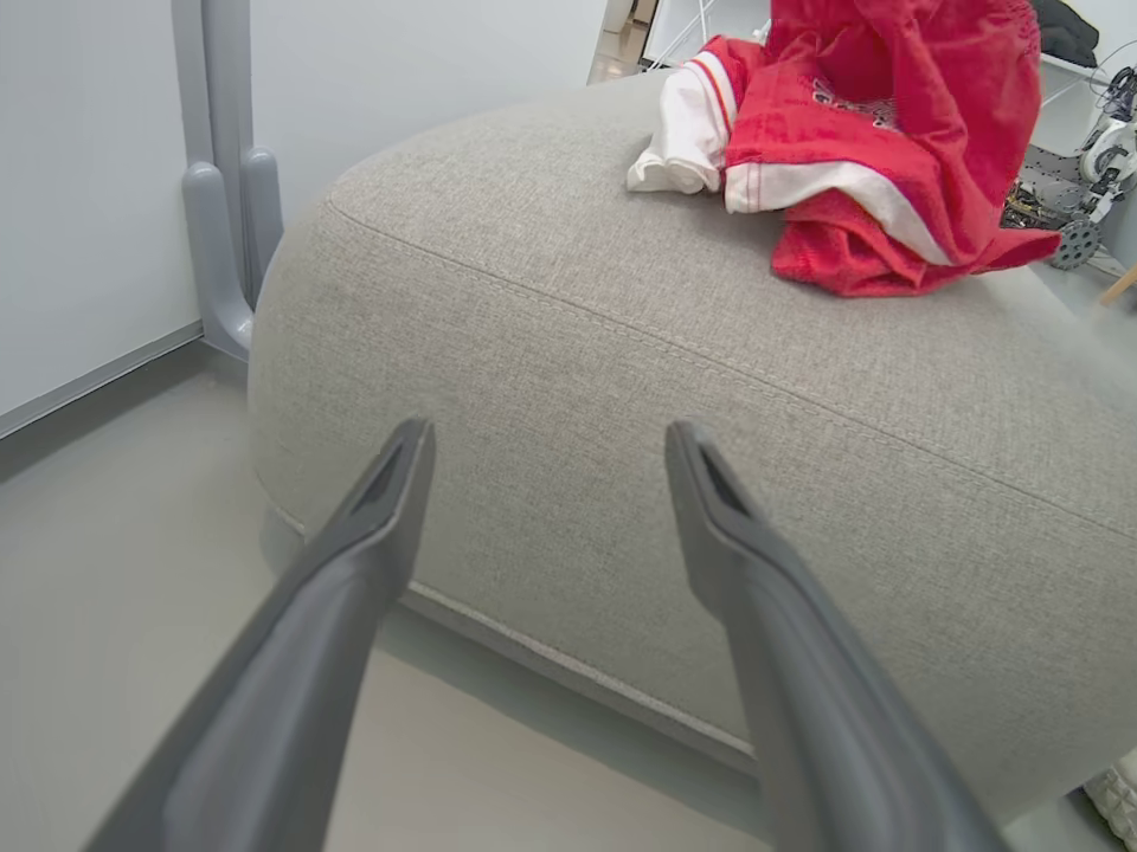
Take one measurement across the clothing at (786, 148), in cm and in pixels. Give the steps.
True size ≈ 18.8 cm
Endpoints: (646, 148), (1026, 148)
Size in the image = 1026 - 646 = 380 px
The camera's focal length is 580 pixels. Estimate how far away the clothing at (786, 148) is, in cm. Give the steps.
Depth = focal length * true size / size in the image = 580 * 18.8 / 380 = 28.7 cm
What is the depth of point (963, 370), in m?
0.27
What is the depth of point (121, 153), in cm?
43.4
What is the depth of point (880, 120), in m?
0.28
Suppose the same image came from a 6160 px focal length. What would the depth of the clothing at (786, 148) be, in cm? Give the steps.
Depth = focal length * true size / size in the image = 6160 * 18.8 / 380 = 304.8 cm
